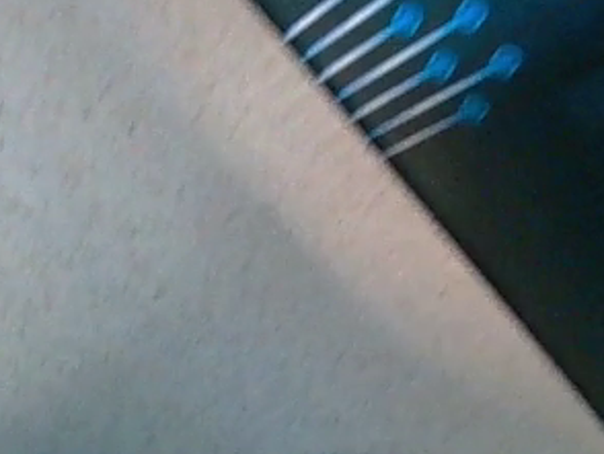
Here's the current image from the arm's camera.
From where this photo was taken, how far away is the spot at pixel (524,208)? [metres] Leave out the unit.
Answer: 0.568
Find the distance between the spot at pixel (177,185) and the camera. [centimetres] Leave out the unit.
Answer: 47.9
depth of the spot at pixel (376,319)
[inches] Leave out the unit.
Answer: 21.6
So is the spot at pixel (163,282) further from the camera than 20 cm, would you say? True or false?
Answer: true
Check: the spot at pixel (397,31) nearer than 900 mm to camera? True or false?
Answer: true
